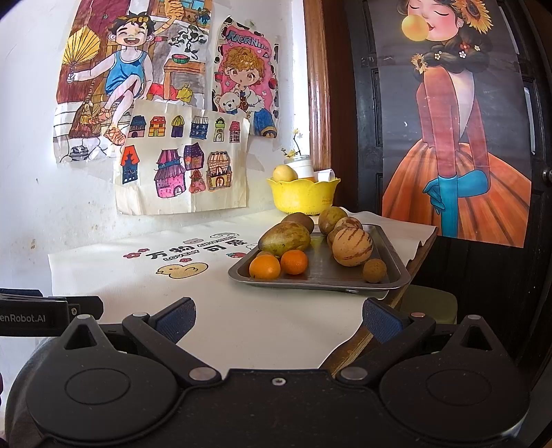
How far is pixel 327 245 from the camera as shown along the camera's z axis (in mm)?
427

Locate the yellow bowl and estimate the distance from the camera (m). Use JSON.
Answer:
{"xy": [304, 196], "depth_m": 0.662}

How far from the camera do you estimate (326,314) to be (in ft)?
0.733

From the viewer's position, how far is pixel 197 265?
349 millimetres

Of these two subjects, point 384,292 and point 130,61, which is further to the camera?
point 130,61

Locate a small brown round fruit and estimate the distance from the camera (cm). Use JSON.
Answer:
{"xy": [375, 271], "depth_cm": 26.6}

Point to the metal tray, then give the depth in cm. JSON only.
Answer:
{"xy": [393, 262], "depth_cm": 29.4}

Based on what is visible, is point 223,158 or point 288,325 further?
point 223,158

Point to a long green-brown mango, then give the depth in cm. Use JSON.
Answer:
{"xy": [285, 237], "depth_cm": 35.2}

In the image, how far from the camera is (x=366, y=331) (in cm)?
19.8

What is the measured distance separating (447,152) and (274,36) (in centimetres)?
72.0

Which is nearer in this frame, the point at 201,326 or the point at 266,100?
the point at 201,326

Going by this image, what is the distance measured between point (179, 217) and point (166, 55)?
0.406m

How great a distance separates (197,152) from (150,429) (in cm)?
62.4

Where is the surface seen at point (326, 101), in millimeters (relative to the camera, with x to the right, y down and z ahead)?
(153, -436, 736)

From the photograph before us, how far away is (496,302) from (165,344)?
109.4cm

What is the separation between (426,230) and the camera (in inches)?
21.00

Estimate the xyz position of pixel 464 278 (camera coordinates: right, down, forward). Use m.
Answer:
(0.693, 0.154, 0.776)

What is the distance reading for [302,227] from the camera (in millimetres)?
369

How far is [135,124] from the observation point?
441 millimetres

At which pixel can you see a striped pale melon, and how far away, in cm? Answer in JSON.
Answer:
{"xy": [352, 247], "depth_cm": 30.7}

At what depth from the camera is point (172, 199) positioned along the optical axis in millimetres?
550
